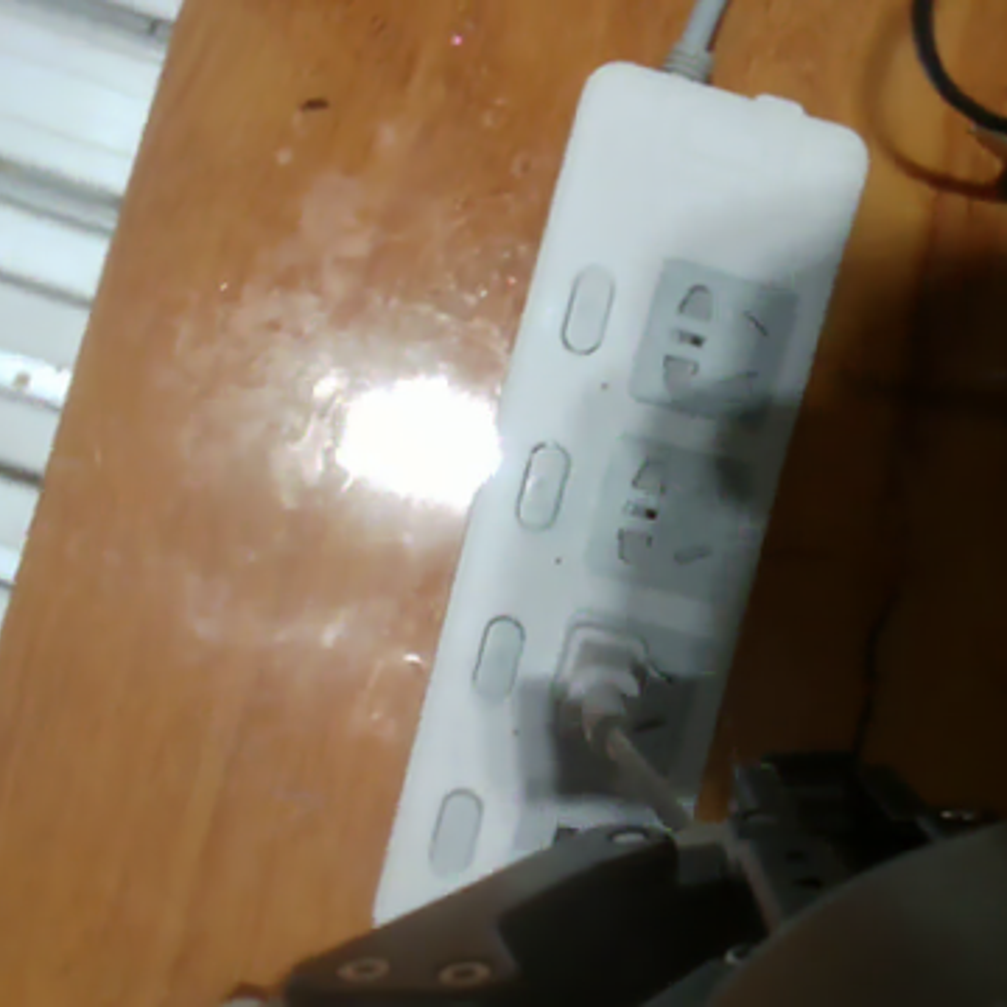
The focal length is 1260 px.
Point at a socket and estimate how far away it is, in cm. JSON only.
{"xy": [639, 420], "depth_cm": 29.7}
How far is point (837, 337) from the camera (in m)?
0.330
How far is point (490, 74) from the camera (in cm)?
32.2
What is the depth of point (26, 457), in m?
0.325
